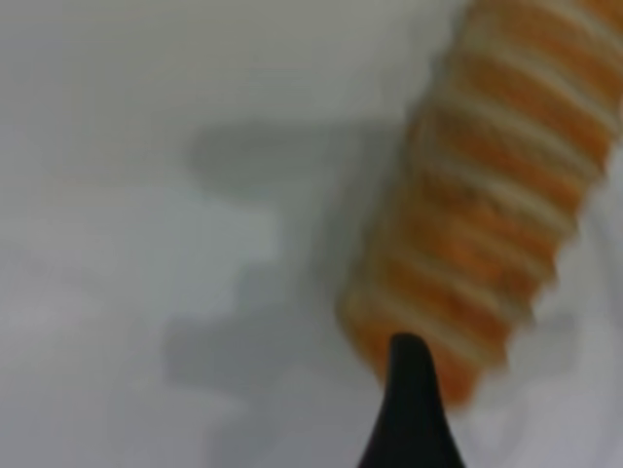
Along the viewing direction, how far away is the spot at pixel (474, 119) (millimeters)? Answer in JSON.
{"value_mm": 189}
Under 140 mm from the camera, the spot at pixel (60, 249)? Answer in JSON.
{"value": false}
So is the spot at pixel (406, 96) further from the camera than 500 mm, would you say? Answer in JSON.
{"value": false}
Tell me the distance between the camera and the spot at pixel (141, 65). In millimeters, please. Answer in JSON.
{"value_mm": 222}
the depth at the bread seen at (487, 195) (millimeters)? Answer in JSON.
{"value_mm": 186}
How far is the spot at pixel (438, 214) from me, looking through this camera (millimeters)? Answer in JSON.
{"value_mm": 188}
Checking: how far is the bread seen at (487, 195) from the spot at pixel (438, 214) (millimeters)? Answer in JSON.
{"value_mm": 16}
